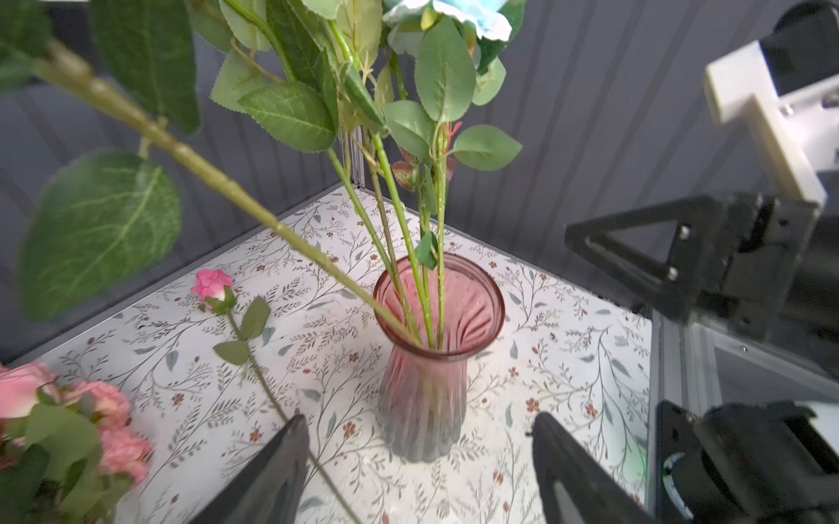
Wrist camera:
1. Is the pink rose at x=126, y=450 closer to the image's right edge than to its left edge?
no
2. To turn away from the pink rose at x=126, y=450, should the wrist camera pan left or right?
right
